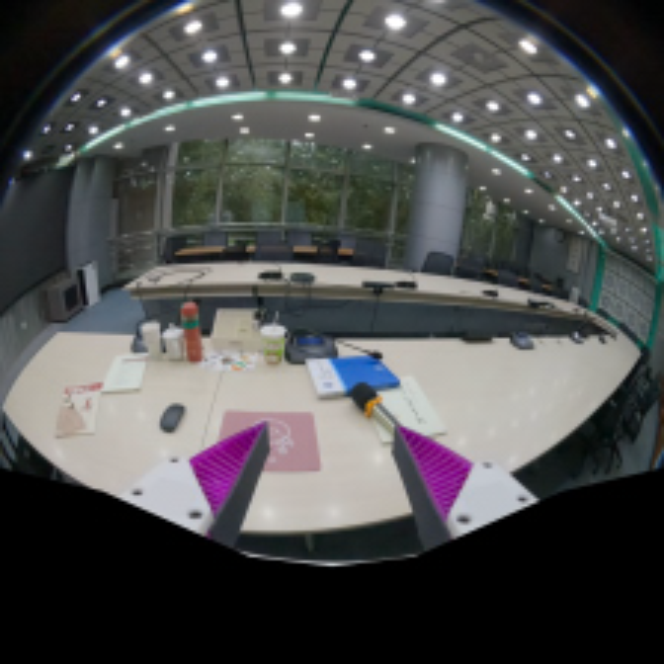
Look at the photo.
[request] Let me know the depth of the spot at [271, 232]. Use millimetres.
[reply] 4514 millimetres.
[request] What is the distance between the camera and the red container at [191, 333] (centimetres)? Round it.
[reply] 85 centimetres.
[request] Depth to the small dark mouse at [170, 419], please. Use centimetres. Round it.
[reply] 58 centimetres.
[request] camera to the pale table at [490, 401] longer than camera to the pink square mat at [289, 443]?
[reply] Yes.
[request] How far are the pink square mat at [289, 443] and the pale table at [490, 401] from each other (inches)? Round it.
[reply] 29 inches.
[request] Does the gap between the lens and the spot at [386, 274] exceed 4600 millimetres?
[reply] No.
